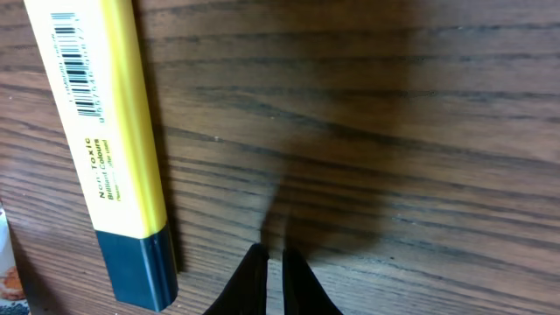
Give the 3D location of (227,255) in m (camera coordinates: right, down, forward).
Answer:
(-0.018, 0.037, 0.106)

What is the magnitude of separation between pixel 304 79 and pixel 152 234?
0.233ft

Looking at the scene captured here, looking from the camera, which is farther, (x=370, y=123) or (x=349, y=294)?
(x=349, y=294)

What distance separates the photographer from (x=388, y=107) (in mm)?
71

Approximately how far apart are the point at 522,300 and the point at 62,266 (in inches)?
7.31

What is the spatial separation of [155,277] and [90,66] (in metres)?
0.072

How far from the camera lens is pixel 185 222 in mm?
104

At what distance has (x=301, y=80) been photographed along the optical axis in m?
0.074

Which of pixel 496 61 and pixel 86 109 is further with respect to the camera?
pixel 86 109

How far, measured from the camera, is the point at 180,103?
85mm

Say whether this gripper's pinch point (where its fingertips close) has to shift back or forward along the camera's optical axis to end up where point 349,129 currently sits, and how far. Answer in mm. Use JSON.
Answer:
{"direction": "back", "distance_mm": 19}

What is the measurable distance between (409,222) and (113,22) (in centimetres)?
9.7

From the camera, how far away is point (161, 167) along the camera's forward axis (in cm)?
9.7

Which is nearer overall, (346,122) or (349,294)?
(346,122)

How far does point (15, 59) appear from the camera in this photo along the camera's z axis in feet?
0.311

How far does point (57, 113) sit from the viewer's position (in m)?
0.100

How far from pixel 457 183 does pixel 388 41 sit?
0.041 metres

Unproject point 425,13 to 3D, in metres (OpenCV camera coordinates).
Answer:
(0.032, -0.031, 0.061)

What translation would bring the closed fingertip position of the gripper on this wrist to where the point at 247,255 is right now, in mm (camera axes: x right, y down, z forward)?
(-9, -6, -11)

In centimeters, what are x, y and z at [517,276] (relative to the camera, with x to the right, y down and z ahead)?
(6.8, 3.4, 8.0)

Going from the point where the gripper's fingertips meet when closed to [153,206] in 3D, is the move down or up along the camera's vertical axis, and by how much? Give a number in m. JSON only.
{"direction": "up", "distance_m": 0.018}

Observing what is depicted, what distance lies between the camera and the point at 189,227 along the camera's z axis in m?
0.105

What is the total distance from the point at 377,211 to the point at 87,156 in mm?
90

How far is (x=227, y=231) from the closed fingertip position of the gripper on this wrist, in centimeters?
2.0

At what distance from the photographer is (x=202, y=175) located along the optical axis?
0.094m
